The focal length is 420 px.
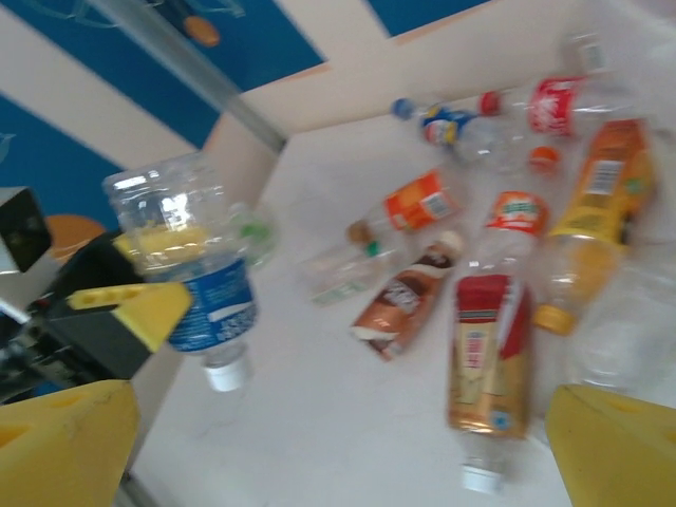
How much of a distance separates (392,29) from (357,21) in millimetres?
50

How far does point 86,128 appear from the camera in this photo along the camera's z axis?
672 mm

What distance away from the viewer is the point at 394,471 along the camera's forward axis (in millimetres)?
417

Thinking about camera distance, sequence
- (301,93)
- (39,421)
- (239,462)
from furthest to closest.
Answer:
(301,93) → (239,462) → (39,421)

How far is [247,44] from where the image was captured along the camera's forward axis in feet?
2.260

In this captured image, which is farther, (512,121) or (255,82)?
(255,82)

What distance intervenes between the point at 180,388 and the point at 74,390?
0.701 m

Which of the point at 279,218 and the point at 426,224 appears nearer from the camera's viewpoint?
the point at 426,224

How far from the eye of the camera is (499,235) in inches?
16.04

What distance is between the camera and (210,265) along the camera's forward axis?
258 millimetres

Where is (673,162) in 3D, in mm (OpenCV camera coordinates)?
(152, -41, 185)

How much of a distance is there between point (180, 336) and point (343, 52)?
0.520 metres

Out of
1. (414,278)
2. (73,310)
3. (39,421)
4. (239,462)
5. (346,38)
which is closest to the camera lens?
(39,421)

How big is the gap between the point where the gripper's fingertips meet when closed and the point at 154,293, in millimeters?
182

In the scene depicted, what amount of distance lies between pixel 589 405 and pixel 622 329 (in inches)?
11.43

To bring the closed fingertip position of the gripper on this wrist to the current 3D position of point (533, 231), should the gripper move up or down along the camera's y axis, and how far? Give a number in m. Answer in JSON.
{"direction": "up", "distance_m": 0.055}

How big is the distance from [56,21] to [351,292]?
0.614 m

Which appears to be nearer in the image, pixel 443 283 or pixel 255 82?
pixel 443 283

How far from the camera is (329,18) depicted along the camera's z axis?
1.888 ft

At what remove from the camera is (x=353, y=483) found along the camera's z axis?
43.9 centimetres

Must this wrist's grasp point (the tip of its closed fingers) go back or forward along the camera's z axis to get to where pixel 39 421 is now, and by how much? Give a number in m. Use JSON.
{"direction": "back", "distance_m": 0.022}

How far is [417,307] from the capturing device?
1.465ft

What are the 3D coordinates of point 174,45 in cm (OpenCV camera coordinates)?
(-28.9, -37.3, 73.9)

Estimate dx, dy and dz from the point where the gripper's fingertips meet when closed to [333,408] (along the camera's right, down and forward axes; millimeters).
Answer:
(-5, 153, 406)

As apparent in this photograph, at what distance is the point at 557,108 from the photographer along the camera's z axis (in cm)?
43.3

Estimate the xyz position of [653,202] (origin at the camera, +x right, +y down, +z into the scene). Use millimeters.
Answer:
(286, -46, 369)

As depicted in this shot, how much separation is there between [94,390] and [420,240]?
479 mm
